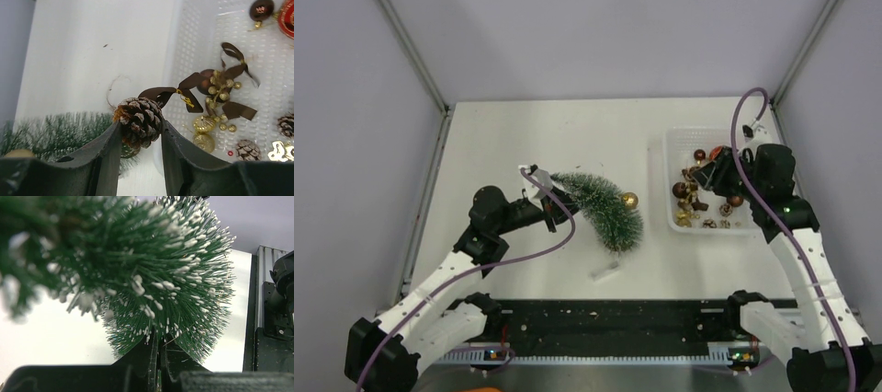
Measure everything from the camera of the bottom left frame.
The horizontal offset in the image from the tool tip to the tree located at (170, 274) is 0.005 meters right.
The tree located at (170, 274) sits 0.095 meters from the camera.
